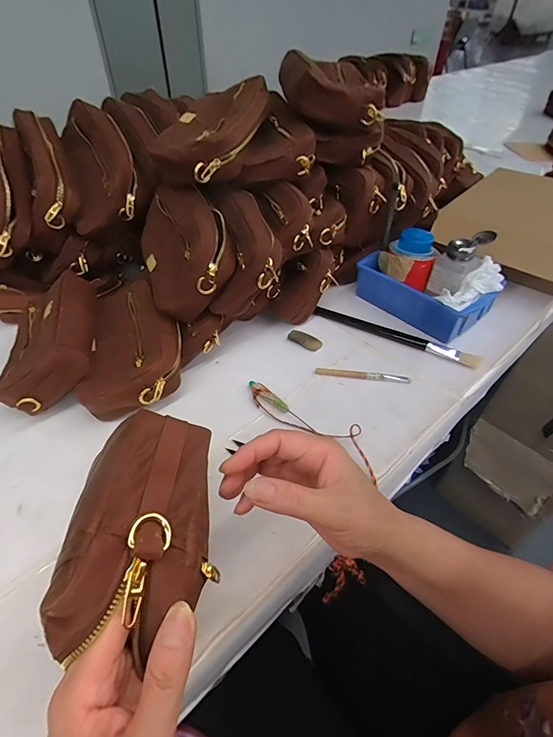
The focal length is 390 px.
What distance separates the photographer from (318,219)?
565 millimetres

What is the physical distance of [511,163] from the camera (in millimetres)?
1201

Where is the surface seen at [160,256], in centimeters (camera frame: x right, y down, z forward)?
(-16.0, -15.5, 54.1)

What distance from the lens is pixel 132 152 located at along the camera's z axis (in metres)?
0.586

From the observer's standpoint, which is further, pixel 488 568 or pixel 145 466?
pixel 488 568

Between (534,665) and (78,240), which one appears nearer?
(534,665)

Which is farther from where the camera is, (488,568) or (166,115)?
(166,115)

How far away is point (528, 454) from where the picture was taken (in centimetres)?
93.3

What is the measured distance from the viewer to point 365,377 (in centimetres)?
54.5

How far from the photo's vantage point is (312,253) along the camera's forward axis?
0.586 m

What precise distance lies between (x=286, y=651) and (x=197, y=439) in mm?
446

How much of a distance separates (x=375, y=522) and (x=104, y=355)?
1.276 feet

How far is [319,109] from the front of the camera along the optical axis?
54.2 centimetres

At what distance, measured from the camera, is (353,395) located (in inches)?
20.58

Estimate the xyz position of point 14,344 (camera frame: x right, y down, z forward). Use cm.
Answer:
(-36.9, -3.3, 55.2)

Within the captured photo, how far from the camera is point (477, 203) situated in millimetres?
836

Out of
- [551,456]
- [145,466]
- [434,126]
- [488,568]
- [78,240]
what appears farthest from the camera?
[551,456]

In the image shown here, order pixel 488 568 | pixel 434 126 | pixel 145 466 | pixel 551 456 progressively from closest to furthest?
pixel 145 466 → pixel 488 568 → pixel 434 126 → pixel 551 456

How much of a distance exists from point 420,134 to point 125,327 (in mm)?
684

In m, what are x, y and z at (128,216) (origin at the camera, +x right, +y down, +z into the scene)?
(-0.214, -0.219, 0.565)

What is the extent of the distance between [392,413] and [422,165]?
1.440 feet

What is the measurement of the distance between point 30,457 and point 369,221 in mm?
583

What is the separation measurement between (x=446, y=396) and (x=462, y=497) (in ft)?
2.596
